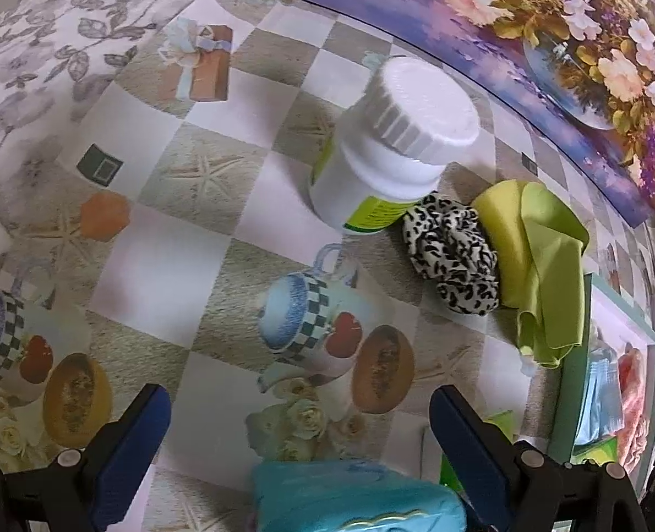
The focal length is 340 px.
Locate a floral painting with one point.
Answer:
[547,27]

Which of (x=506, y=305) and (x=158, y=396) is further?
(x=506, y=305)

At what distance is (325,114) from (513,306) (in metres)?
0.20

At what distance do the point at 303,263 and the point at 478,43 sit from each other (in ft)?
1.03

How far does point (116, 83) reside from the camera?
0.539 feet

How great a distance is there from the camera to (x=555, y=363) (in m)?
0.19

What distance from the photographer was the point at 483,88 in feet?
1.06

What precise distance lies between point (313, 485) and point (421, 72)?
0.18m

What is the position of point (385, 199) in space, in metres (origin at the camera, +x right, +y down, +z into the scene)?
(0.028, -0.032, 0.158)

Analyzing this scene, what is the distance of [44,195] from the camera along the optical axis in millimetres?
137

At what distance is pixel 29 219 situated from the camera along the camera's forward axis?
0.13 meters

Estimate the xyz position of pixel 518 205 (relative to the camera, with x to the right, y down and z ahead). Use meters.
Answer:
(0.150, -0.050, 0.231)

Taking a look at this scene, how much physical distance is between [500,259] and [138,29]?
0.36 meters

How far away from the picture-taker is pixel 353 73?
0.26m

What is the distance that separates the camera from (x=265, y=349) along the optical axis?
0.573ft

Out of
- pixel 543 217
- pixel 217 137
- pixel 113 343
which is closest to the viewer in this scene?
pixel 113 343

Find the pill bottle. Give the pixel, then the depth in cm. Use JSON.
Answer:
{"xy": [387, 148], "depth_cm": 13.4}

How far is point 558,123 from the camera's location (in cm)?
32.3

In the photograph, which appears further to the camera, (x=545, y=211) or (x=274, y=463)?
(x=545, y=211)
